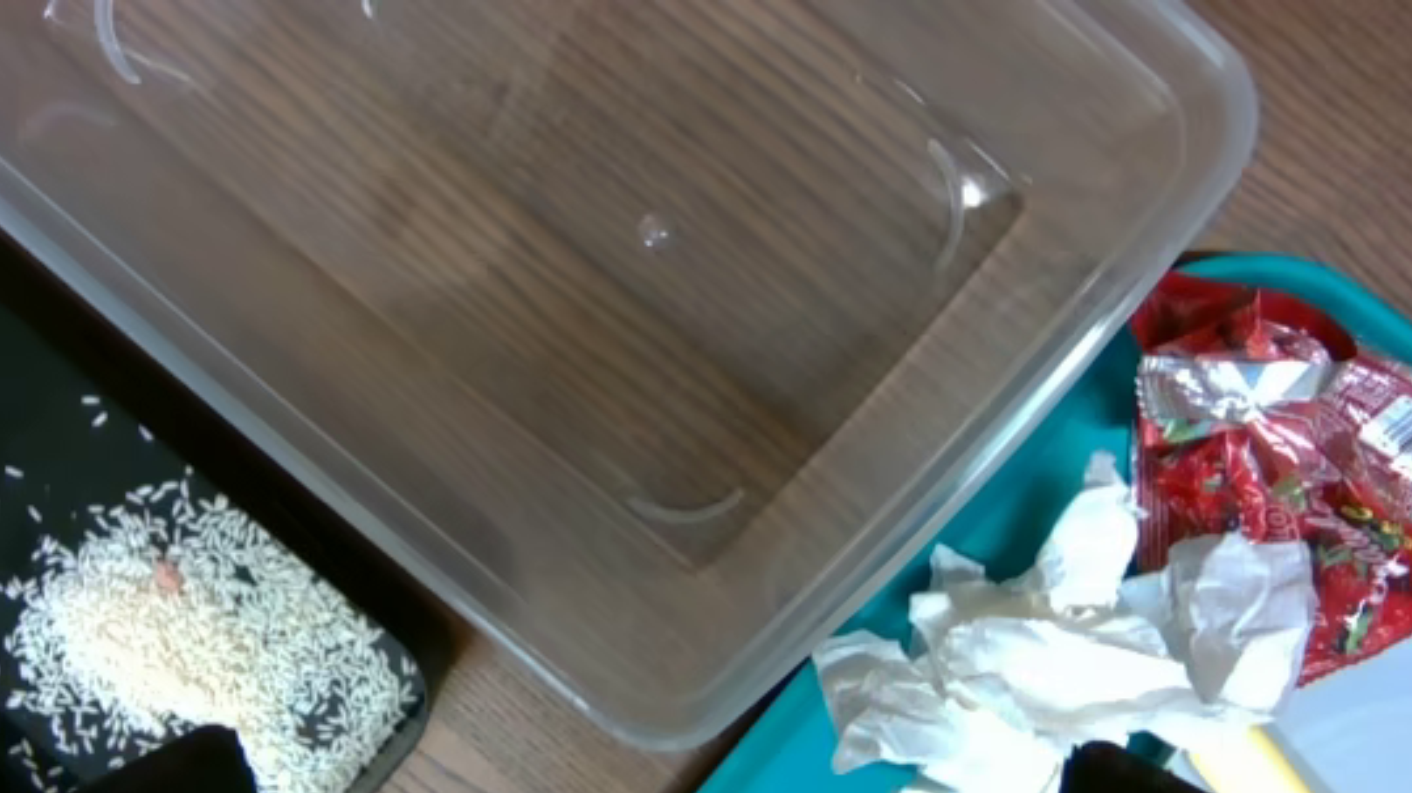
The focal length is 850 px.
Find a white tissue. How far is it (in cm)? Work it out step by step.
Pixel: (1070, 655)
Edge pixels: (834, 763), (1267, 544)
Size in pixels = sqrt((1267 - 834)^2 + (763 - 544)^2) = 485 px
Physical size ≈ 13.0 cm
Depth = focal length * physical size / size in pixels = 850 * 13.0 / 485 = 22.8 cm
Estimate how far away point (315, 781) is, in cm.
31.2
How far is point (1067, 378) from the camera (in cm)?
16.9
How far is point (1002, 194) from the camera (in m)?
0.253
